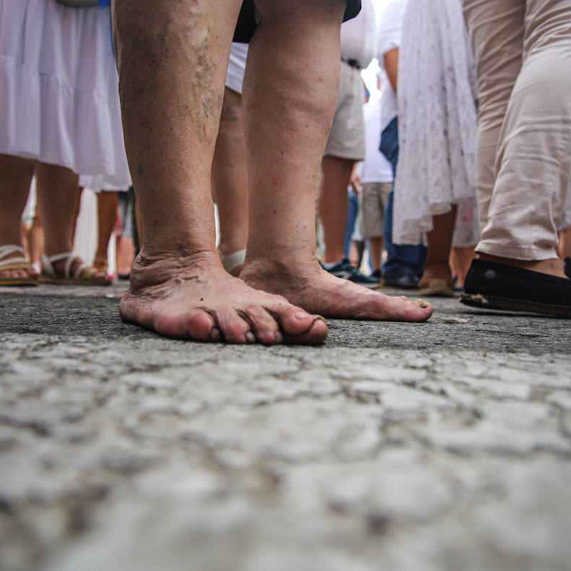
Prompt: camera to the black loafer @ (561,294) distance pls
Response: 67.6 cm

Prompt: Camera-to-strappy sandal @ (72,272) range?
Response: 137.4 cm

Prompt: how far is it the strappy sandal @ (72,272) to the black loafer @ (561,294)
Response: 105.2 cm

